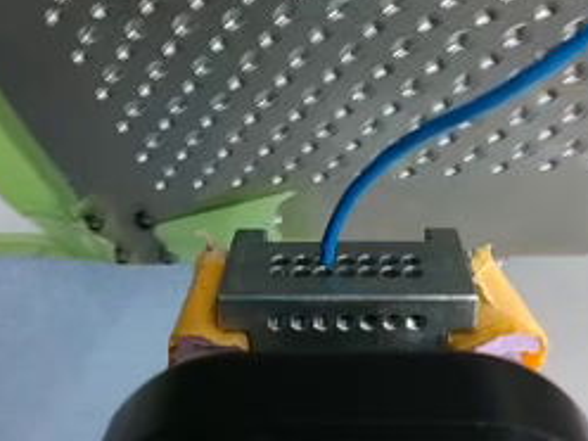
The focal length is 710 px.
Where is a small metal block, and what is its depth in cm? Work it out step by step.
Pixel: (382, 302)
Edge pixels: (221, 290), (473, 290)
Span in the image = 473 − 221 = 252 px
True span ≈ 3.8 cm
Distance from the camera = focal length × true span / span in the image = 710 × 3.8 / 252 = 10.7 cm
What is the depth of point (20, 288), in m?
0.461
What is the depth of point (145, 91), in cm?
30.2
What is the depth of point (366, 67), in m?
0.274
